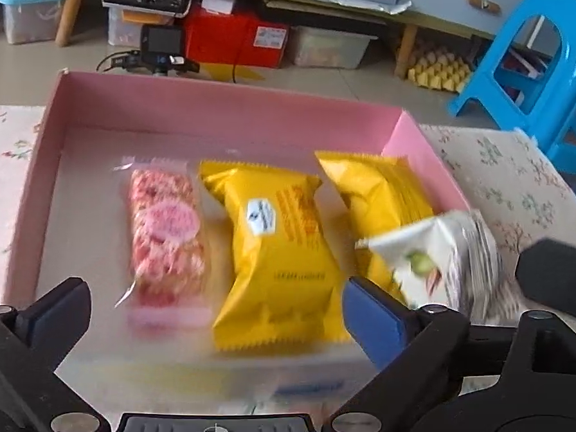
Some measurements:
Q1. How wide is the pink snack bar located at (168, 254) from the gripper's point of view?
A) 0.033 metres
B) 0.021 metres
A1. A

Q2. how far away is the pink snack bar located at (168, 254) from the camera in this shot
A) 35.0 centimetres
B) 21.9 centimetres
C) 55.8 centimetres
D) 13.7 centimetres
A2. B

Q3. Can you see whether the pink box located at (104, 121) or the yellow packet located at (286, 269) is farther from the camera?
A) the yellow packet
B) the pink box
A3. B

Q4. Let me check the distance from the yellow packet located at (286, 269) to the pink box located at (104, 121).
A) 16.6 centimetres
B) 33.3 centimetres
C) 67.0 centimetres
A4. A

